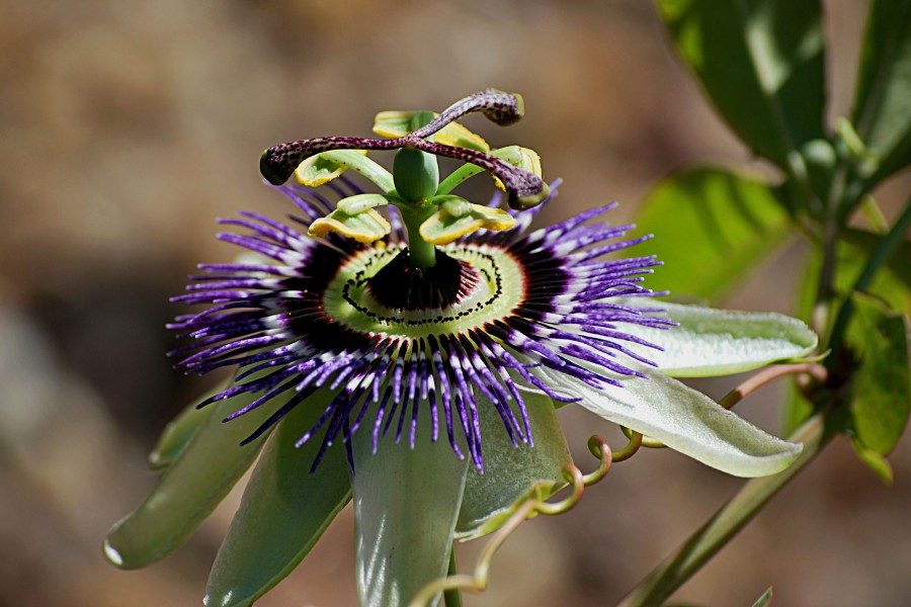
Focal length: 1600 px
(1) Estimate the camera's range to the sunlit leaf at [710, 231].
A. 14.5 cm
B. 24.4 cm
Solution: B
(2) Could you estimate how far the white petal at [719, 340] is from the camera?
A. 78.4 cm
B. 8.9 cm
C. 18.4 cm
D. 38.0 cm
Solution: C
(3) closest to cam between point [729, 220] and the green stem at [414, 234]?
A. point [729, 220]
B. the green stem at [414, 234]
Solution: B
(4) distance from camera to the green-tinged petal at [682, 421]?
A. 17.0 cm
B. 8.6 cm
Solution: A
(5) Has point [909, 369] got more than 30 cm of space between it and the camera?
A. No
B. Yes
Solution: A
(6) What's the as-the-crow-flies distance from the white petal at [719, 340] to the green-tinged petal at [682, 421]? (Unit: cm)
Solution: 1.8 cm
